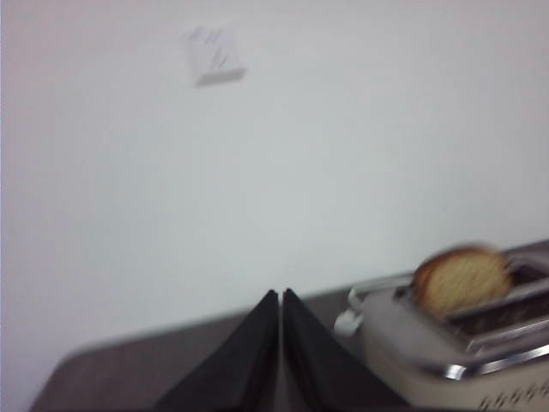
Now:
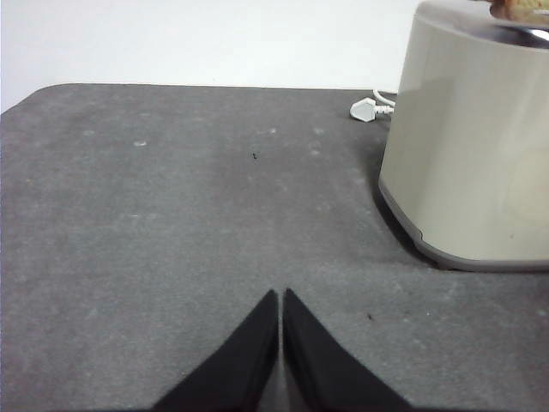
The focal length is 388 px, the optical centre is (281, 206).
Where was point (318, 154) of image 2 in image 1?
hidden
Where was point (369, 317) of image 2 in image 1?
out of view
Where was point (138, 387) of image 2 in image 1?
out of view
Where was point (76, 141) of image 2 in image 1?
out of view
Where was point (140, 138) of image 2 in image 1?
out of view
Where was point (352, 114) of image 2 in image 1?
[335, 332]
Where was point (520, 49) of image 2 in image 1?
[434, 389]
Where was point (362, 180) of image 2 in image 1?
out of view
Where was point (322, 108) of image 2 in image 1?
hidden
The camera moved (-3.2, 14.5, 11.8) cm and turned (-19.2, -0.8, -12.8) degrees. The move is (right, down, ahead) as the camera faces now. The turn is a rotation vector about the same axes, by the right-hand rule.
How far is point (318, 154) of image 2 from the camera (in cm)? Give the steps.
In image 1: hidden, so can't triangulate
Depth: about 49.3 cm
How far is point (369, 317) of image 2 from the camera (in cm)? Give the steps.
In image 1: out of view, so can't triangulate
Depth: about 27.5 cm
